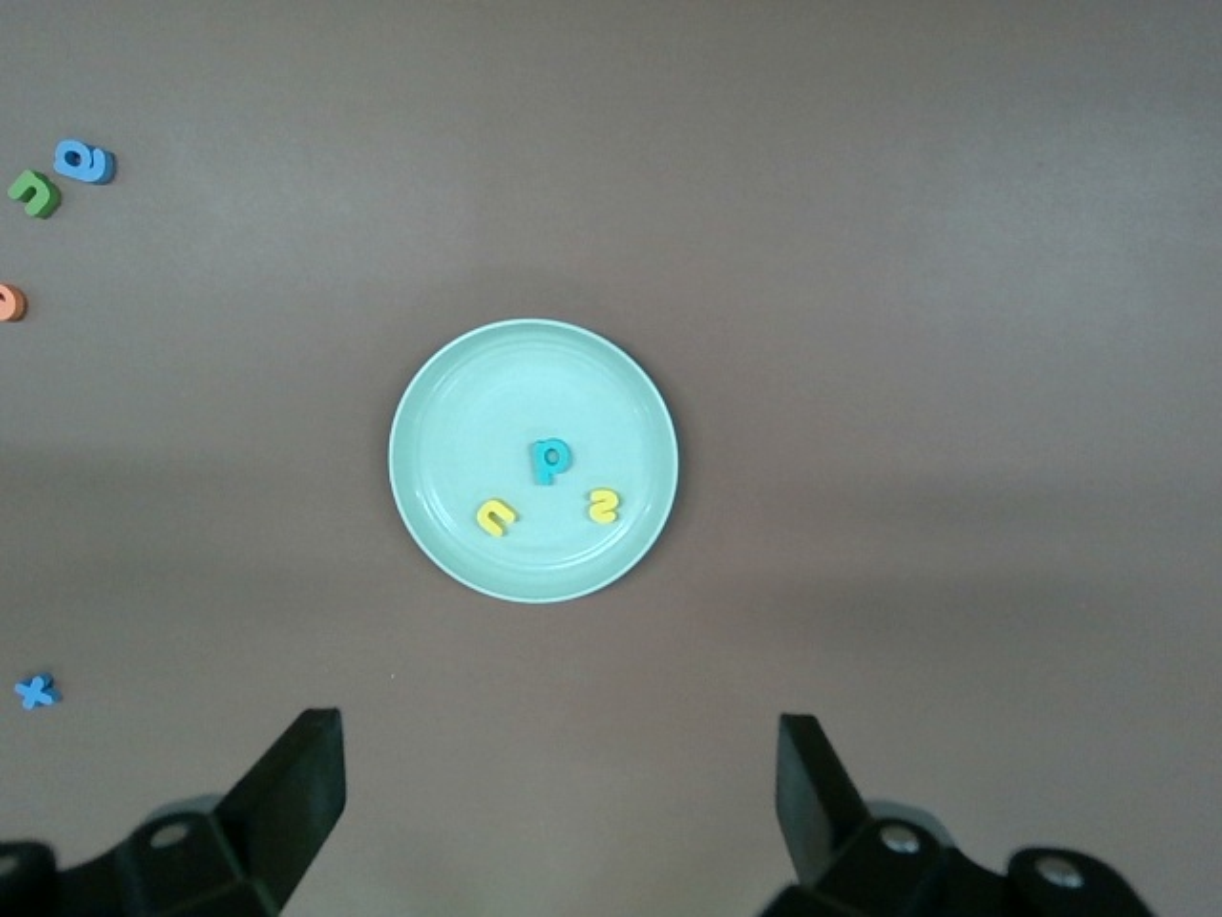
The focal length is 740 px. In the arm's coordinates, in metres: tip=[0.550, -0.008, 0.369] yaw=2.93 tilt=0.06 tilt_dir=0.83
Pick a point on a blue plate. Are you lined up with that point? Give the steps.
Blue plate: at (531, 438)
Where the gripper would land: (609, 461)
Offset right in the image ~ -0.055 m
Offset up in the image ~ 0.017 m
Image right, in the arm's axes = (cos(yaw), sin(yaw)) = (cos(2.93), sin(2.93)) = (-0.978, 0.210)
Image up, in the arm's axes = (-sin(yaw), cos(yaw)) = (-0.210, -0.978)
Move = offset right * image right + offset up * image up = -0.055 * (-0.978, 0.210) + 0.017 * (-0.210, -0.978) = (0.050, -0.028) m
Goal = tip + move = (0.550, -0.008) + (0.050, -0.028) = (0.600, -0.036) m
Distance to move = sqrt(0.050**2 + (-0.028)**2) = 0.057 m
Lined up (within 0.02 m)? 0.057 >= 0.02, so no
